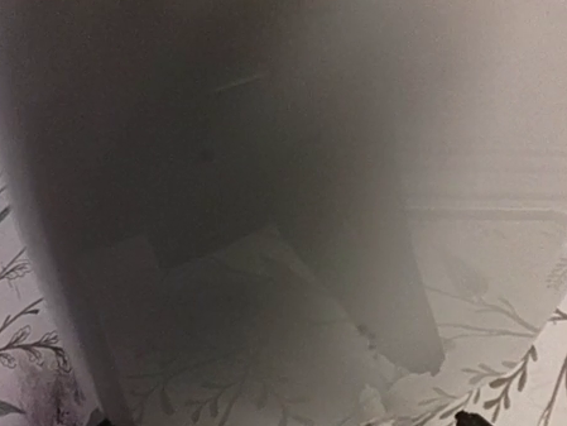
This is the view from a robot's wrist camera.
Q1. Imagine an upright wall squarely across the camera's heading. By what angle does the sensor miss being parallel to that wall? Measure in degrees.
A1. ~56 deg

